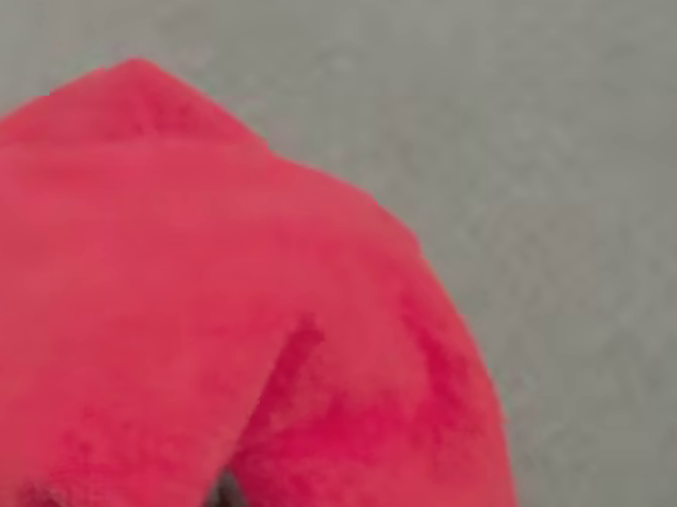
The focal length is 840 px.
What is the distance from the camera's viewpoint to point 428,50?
365mm

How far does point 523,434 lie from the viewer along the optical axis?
29.1cm

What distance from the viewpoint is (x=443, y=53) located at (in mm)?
366

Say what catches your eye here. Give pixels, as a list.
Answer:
- garment (125, 314)

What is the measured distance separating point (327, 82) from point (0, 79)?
127mm

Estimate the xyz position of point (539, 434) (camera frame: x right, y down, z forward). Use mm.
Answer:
(65, 61, 293)

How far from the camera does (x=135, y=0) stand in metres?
0.352

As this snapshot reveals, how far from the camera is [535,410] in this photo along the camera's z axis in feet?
0.971

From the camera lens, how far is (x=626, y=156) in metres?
0.359

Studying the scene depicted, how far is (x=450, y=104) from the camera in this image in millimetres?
351

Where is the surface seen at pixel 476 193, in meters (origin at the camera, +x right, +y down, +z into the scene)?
(0.048, -0.021, 0.332)

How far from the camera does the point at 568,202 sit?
340 mm
